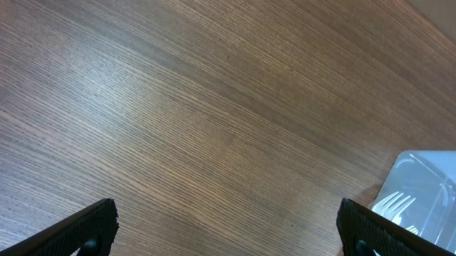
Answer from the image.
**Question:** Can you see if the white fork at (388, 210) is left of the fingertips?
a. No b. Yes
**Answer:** a

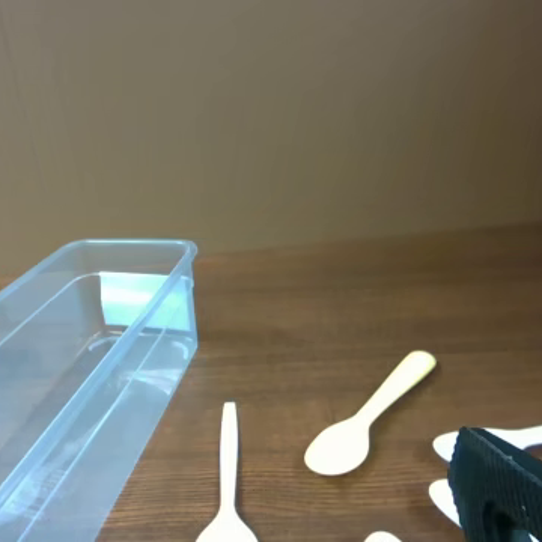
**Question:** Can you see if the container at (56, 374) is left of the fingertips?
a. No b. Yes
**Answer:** b

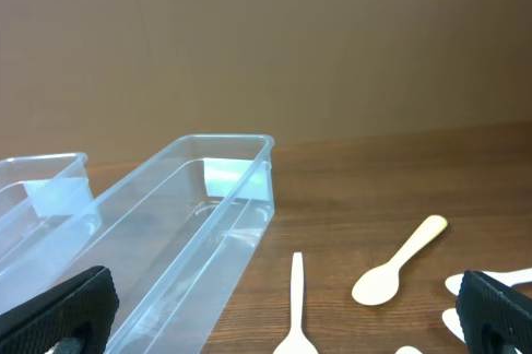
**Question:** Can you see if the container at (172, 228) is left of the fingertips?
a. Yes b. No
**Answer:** a

